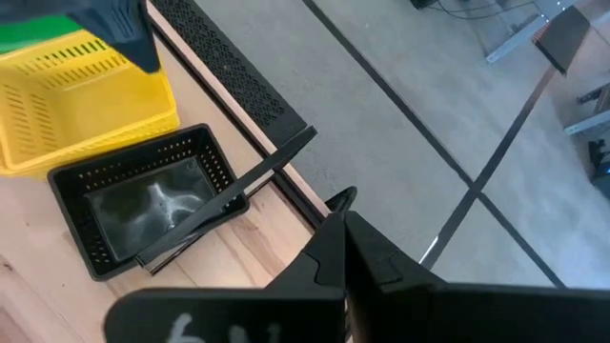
Of the spot at [103, 128] and the spot at [187, 15], the one farther from the camera is the spot at [187, 15].
Along the camera's viewing axis, the spot at [31, 75] is 32.8 centimeters out.
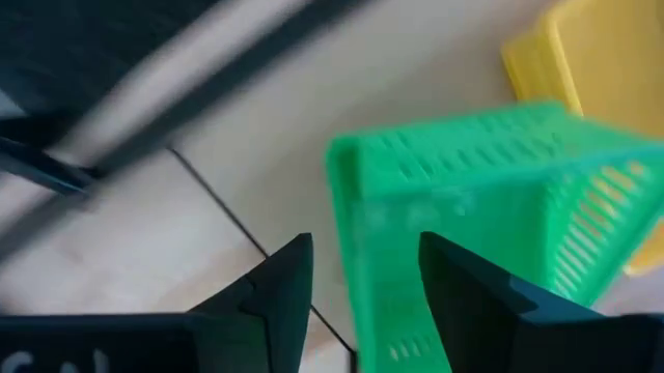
Of the spot at [634, 343] and the spot at [224, 165], the one farther from the camera is the spot at [224, 165].
Along the camera's viewing axis, the spot at [286, 41] is 20.3 centimeters out.
